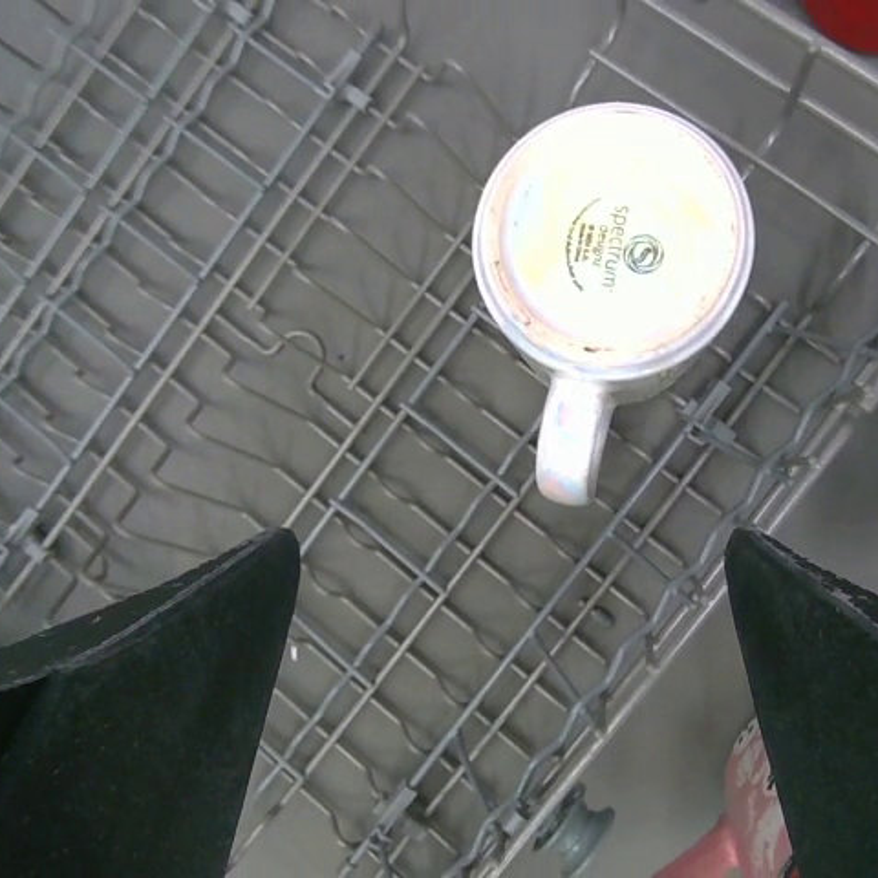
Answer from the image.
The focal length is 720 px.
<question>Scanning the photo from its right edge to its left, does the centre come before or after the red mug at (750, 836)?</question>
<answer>After</answer>
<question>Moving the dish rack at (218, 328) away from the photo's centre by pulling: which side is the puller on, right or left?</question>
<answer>Left</answer>
